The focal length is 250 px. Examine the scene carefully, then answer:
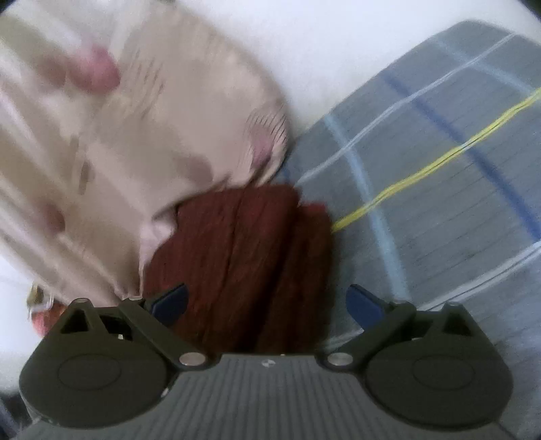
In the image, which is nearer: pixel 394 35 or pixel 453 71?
pixel 453 71

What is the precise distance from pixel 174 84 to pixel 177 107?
4.2 cm

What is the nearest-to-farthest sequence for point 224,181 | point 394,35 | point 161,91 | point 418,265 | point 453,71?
point 418,265 → point 453,71 → point 394,35 → point 161,91 → point 224,181

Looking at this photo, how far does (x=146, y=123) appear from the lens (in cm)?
36.8

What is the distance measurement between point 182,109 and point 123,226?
0.396 metres

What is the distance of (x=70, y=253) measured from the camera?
0.647 meters

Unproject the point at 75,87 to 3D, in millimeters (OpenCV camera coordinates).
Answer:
(-325, -236, 286)

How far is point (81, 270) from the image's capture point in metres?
0.663

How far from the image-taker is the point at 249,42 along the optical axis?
289 mm

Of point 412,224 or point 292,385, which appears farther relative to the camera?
point 412,224

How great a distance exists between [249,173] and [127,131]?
0.731ft

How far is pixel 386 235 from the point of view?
0.584 feet

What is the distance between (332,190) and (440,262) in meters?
0.149

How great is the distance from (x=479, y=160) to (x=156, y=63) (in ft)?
1.391

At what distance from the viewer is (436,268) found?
0.435 ft

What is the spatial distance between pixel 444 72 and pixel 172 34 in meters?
0.364

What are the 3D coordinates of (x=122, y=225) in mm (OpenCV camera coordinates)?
(-389, -2, 608)

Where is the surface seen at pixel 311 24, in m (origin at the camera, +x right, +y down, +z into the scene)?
(0.062, -0.279, 0.262)

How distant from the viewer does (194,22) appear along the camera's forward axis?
0.843 ft

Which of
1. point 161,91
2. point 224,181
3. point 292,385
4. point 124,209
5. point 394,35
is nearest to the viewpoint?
point 292,385

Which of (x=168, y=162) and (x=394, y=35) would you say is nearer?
(x=394, y=35)

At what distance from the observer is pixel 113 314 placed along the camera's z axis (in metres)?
0.076

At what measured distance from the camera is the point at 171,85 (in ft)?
1.103
